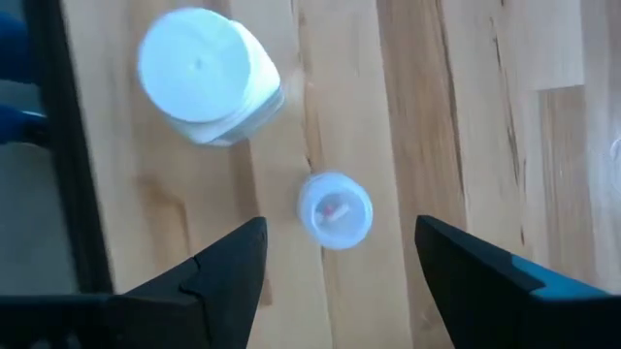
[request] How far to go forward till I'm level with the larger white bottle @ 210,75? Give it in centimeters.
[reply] 1.7 centimeters.
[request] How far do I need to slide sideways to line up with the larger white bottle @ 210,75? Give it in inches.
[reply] Left by 1.9 inches.
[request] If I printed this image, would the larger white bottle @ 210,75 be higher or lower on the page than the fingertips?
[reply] Higher.
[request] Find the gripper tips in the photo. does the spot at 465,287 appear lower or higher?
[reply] Lower.
